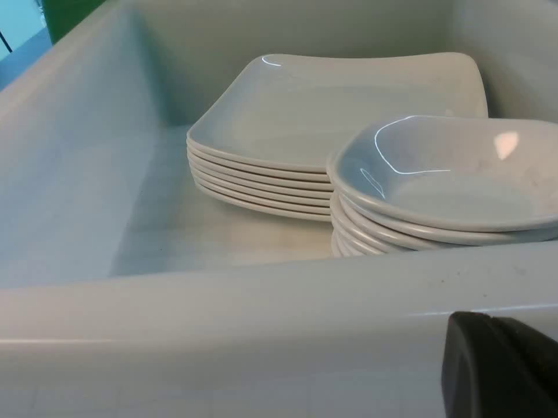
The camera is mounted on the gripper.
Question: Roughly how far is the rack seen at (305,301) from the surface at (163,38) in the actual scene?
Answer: Not in view.

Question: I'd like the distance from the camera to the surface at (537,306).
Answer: 5.3 inches.

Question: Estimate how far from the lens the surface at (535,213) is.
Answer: 8.7 inches.

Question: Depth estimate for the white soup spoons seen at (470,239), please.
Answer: Not found.

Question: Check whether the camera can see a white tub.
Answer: Yes.

